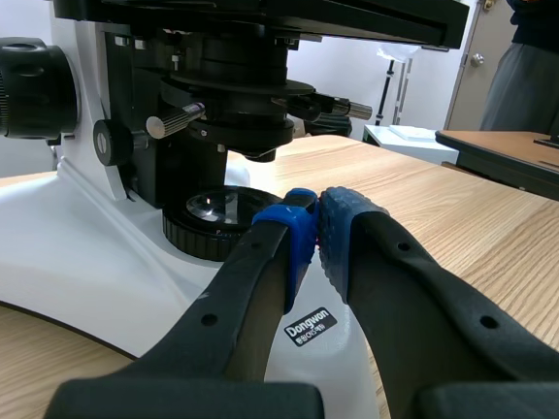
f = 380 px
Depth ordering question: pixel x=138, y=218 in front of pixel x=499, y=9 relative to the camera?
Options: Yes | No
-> Yes
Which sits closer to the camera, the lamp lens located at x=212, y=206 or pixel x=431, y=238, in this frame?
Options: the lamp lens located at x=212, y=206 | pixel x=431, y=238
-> the lamp lens located at x=212, y=206
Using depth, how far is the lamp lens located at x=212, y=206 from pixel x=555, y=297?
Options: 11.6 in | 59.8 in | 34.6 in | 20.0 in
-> 11.6 in
